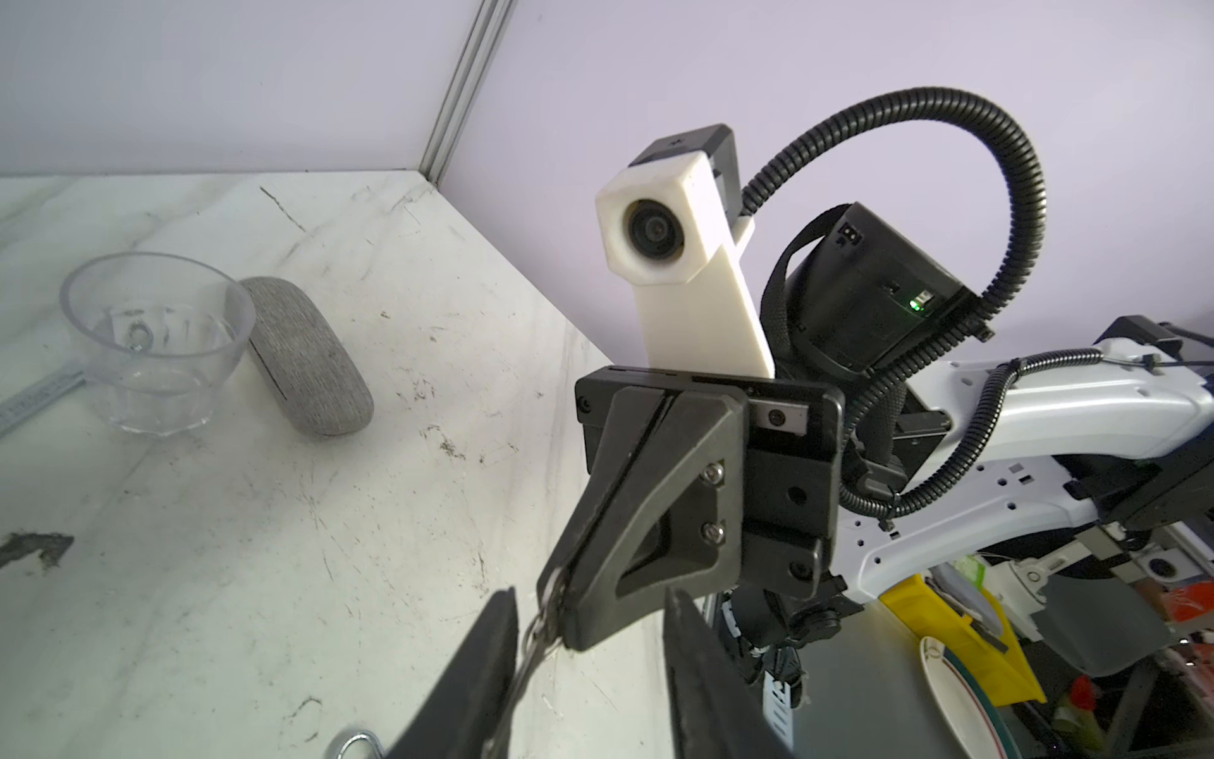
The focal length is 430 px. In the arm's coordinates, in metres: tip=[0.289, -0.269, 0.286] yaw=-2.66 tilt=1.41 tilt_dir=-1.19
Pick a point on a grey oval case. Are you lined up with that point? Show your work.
Grey oval case: pixel (305, 358)
Going straight down, the gripper lands at: (551, 652)
Gap right in the picture ≈ -0.135 m
Gap up in the picture ≈ 0.244 m
Picture right, in the arm's axes = (cos(yaw), sin(yaw)) = (cos(-2.66), sin(-2.66)) = (-0.886, -0.463)
Picture up, in the arm's axes = (-sin(yaw), cos(yaw)) = (0.463, -0.886)
Move = gap right · picture right + gap up · picture up = -0.135 · (-0.886, -0.463) + 0.244 · (0.463, -0.886) = (0.233, -0.154) m
Goal = tip + move = (0.289, -0.269) + (0.233, -0.154) = (0.522, -0.423) m
Length of the move = √(0.233² + (-0.154)²) = 0.279 m
Lined up (within 0.02 m)? 0.279 ≥ 0.02, so no
